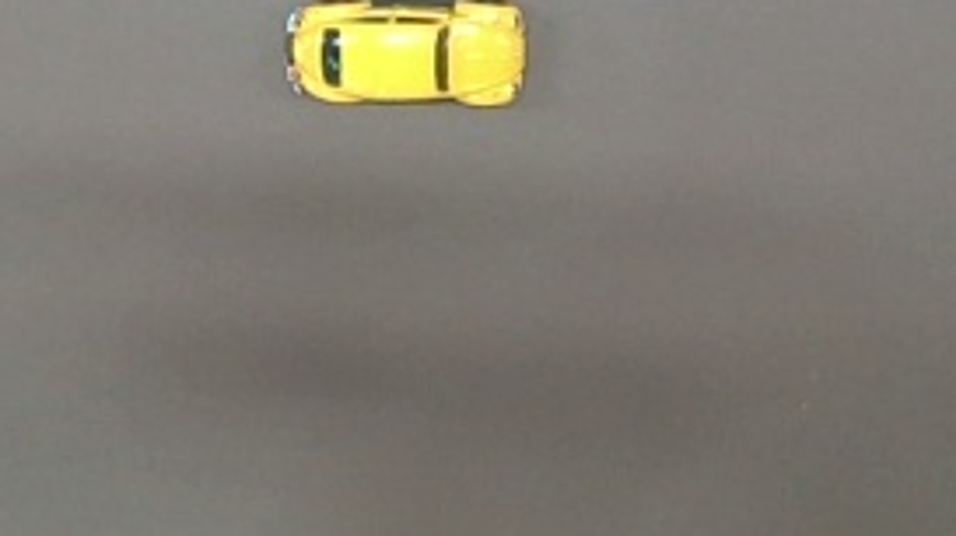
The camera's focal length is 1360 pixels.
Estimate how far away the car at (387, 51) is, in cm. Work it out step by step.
Physical size ≈ 10.6 cm
Endpoints: (288, 49), (522, 54)
Size in pixels = sqrt((522 - 288)^2 + (54 - 49)^2) = 234 px
Distance from the camera = focal length * physical size / size in pixels = 1360 * 10.6 / 234 = 61.6 cm
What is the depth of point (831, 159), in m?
0.644
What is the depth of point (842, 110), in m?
0.638
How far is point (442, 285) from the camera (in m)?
0.661
